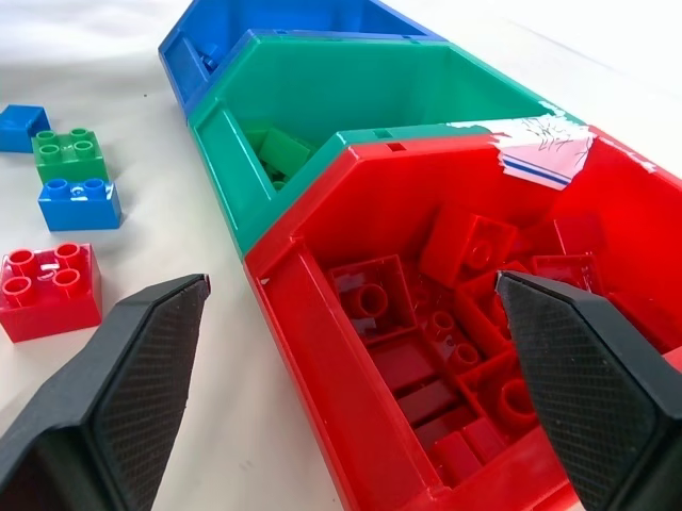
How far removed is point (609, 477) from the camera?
0.210ft

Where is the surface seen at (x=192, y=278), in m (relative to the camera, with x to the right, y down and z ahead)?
(-0.032, 0.005, 0.094)

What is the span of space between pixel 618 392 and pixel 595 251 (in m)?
0.170

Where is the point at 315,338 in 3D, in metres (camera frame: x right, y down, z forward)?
(-0.007, 0.028, 0.143)

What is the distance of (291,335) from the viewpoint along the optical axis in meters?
0.152

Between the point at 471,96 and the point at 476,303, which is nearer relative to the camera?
the point at 476,303

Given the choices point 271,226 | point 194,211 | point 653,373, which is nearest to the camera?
point 653,373

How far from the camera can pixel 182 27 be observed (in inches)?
12.06

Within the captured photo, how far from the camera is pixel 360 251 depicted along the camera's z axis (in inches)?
7.37

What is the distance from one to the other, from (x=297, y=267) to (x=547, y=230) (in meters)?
0.133

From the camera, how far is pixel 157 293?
82 millimetres

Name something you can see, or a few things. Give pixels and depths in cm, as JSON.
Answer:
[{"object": "red bin", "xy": [448, 350], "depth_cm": 17.3}]

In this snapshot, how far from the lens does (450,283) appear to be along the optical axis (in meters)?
0.186

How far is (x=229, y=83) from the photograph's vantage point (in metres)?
0.229

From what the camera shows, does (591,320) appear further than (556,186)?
No

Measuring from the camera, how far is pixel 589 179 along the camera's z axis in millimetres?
212

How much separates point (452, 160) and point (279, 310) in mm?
92

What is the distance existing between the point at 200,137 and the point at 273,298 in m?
0.122
